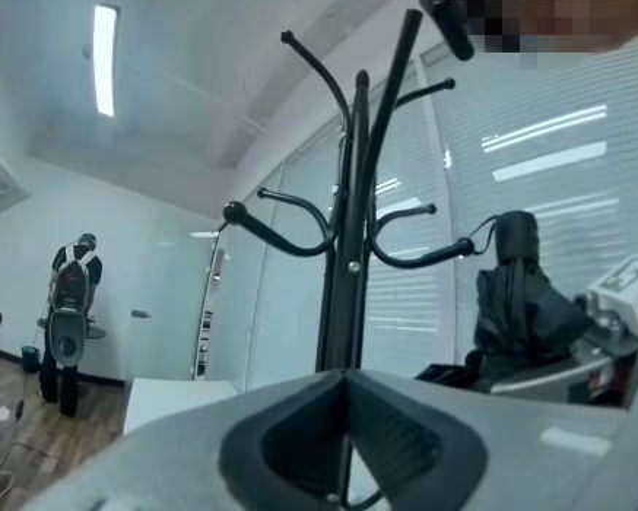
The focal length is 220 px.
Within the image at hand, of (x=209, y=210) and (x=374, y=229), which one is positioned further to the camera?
(x=209, y=210)

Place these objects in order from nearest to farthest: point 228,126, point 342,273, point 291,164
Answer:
point 342,273 < point 291,164 < point 228,126

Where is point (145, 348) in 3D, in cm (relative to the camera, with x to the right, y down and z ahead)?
(-198.5, 103.3, 203.4)

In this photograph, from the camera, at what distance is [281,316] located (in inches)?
36.27

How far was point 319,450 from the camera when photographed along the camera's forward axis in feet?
0.250

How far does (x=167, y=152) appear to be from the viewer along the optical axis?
255.3 centimetres

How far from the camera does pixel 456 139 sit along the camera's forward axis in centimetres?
57.3

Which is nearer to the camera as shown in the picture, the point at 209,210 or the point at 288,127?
the point at 288,127

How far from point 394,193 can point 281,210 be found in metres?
0.721

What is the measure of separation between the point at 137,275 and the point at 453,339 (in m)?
2.950

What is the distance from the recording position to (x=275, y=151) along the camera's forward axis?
1.632 meters

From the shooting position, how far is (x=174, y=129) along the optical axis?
7.355ft

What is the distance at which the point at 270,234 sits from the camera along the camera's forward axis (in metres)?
0.210

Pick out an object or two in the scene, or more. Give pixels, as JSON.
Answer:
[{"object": "umbrella", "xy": [524, 310]}]

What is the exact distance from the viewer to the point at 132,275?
212.3cm

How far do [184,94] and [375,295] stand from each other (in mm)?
2747

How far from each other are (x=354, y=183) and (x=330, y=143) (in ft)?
3.167

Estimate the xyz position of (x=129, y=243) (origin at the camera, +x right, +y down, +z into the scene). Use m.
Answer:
(-2.251, -0.163, 2.176)
